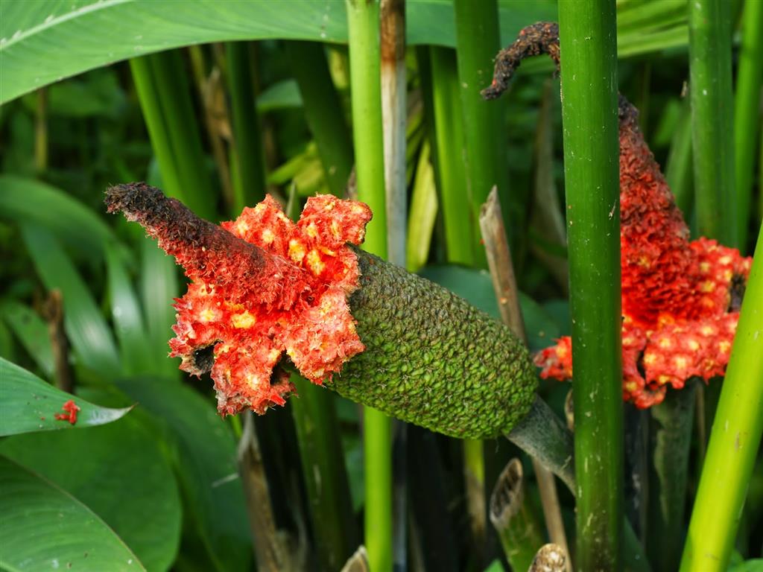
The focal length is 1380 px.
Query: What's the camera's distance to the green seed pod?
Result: Roughly 57.3cm.
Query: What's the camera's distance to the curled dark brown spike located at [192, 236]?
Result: Roughly 51.7cm.
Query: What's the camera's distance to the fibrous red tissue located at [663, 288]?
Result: Roughly 66.0cm.
